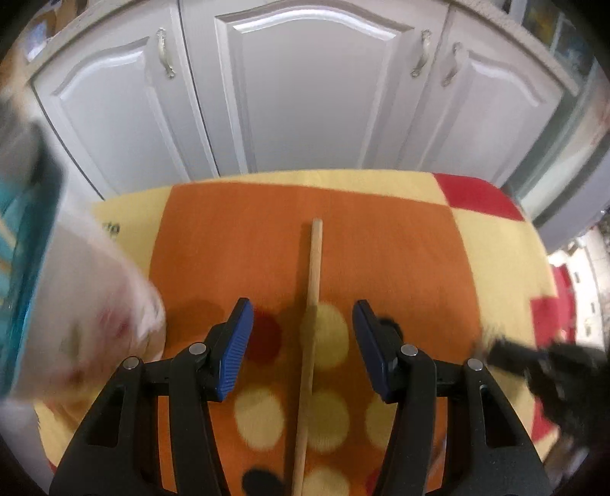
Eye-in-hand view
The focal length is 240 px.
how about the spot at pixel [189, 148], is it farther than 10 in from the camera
yep

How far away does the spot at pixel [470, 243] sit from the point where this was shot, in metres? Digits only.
0.173

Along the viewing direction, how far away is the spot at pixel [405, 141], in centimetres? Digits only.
46.8

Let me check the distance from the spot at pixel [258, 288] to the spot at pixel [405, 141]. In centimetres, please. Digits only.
50.0

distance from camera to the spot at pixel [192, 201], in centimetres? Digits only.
18.3

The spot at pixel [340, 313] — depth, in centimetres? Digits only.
14.6

